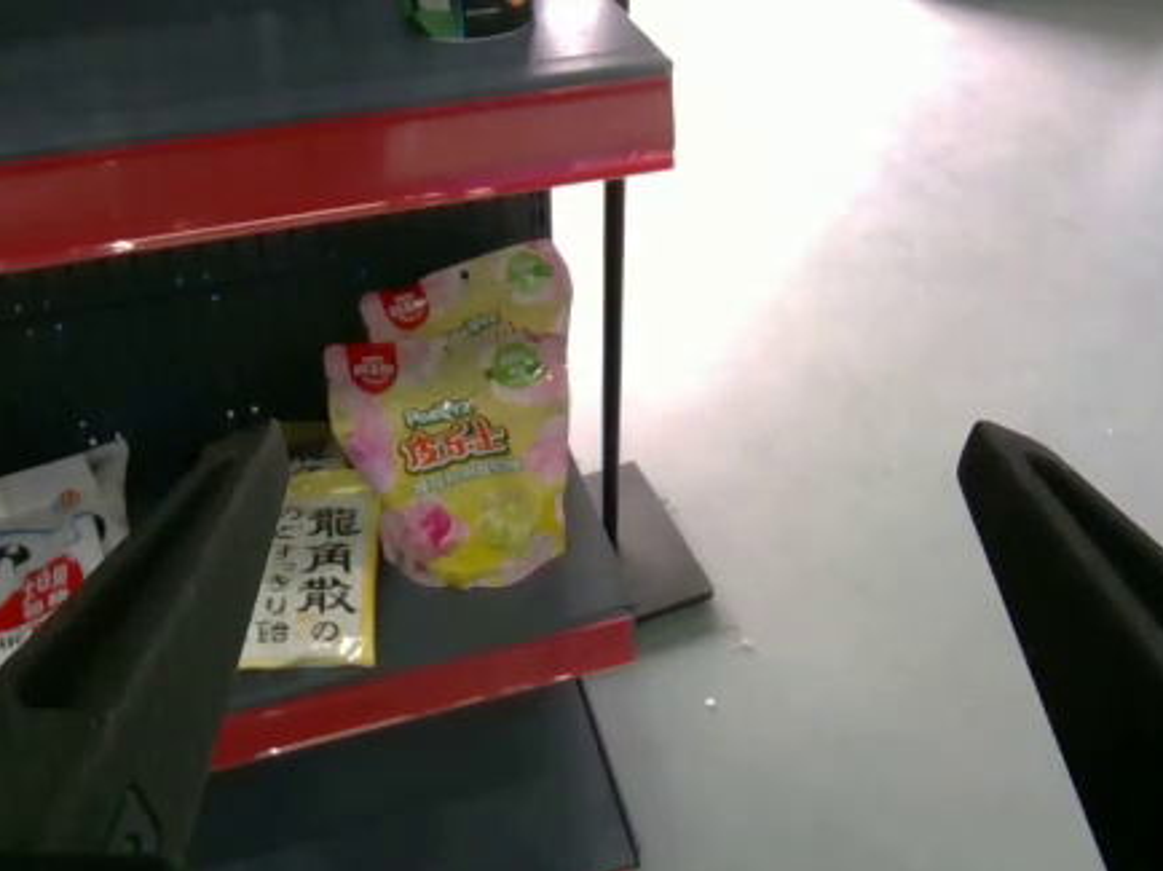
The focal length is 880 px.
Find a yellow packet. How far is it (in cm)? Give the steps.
Location: (443, 403)
Opposite edges: (356, 468), (567, 454)
Apparent span = sqrt((567 - 356)^2 + (468 - 454)^2) = 211 px
Real span: about 15.7 cm
Depth = focal length * real span / apparent span = 880 * 15.7 / 211 = 65.5 cm
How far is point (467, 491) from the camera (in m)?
0.664
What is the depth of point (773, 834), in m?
1.096
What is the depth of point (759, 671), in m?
1.257
